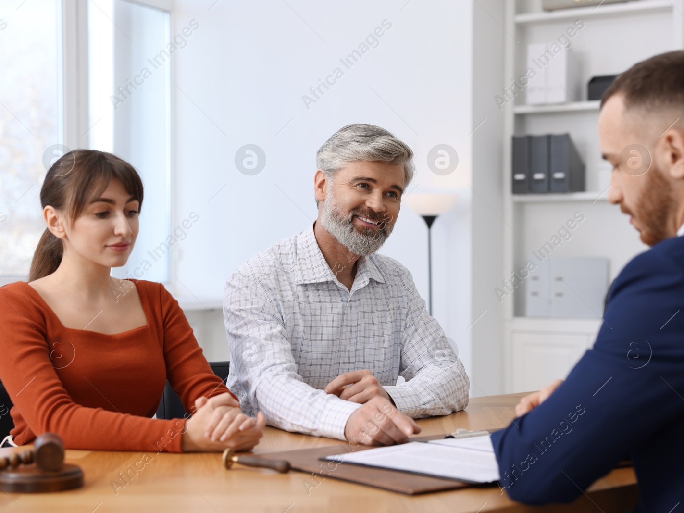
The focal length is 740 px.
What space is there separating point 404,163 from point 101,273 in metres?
0.91

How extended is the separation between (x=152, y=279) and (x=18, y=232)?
3.44 feet

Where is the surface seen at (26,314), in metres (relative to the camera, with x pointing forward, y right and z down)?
(1.54, -0.65, 0.12)

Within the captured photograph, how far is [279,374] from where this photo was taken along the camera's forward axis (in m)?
1.75

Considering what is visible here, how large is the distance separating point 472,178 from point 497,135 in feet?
1.46

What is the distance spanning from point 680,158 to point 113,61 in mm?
3948

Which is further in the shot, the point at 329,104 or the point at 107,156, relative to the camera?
the point at 329,104

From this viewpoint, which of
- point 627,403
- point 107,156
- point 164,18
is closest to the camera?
point 627,403

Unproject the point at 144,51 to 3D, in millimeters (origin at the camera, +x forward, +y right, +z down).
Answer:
(4559, -1212, -1260)

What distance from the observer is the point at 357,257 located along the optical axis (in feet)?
7.19

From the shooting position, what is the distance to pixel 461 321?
3816 mm

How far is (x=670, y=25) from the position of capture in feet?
12.7

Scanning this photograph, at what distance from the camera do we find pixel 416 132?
3.91m

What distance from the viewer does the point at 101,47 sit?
14.2 feet

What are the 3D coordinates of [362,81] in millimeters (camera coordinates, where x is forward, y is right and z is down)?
(4066, 111, -962)

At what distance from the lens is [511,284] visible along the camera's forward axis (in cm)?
413

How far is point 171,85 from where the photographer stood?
15.6 ft

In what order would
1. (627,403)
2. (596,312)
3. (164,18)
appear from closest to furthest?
1. (627,403)
2. (596,312)
3. (164,18)

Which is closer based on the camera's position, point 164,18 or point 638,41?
point 638,41

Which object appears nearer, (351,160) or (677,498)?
(677,498)

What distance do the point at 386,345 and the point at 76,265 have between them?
34.9 inches

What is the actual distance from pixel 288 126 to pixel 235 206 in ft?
1.97

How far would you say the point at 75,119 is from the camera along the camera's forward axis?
4.12 metres
